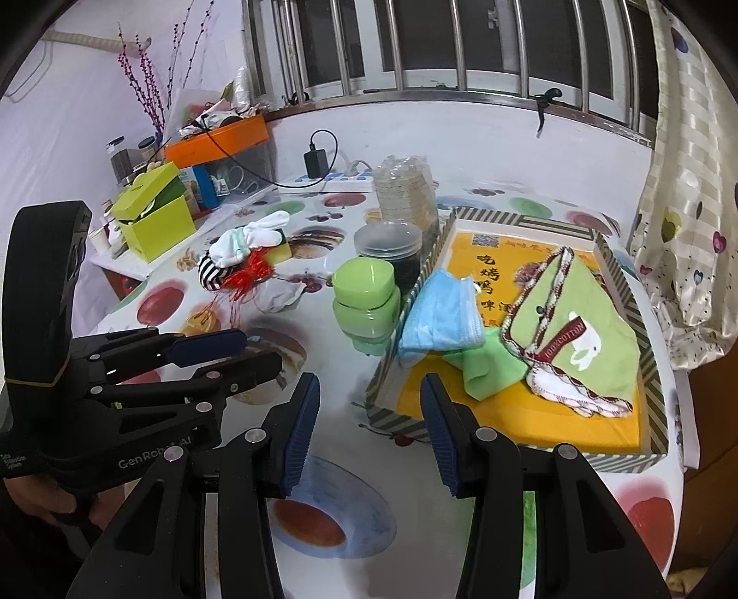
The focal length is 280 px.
Operator: What's the as-the-crow-flies distance from the small green cloth at (x=485, y=364) to the spot at pixel (x=218, y=285) in centimetres? Roughly is fine. Write numbers in words.
Robot: Thirty-four centimetres.
Operator: How far is the spot at pixel (x=149, y=419) from where the picture was taken in centimetres? Roughly is fine. Write numbers in words.
Robot: Eight centimetres.
Operator: What is the distance between the camera and the small green cloth at (x=485, y=364) in centimetres? Roughly is fine. Write numbers in words.
Robot: Nineteen centimetres.
Operator: What depth would a depth sensor at the camera report for the spot at pixel (x=213, y=436) in centimetres? Roughly is fine. Write numbers in words.
Robot: Nine centimetres.
Operator: What's the straight distance from the spot at pixel (x=205, y=232) over to the spot at pixel (x=409, y=381) in centimetres? Roughly is fine. Write numbers in words.
Robot: Fifty-seven centimetres.
Operator: How much further from the camera does the spot at pixel (x=484, y=172) appear to be than the spot at pixel (x=218, y=285) in centimetres? Roughly is fine. Write numbers in words.
Robot: Twenty centimetres.
Operator: How far does the camera sit from the spot at pixel (x=409, y=381) in centimetres? Roughly is fine. Write numbers in words.
Robot: Twenty-two centimetres.
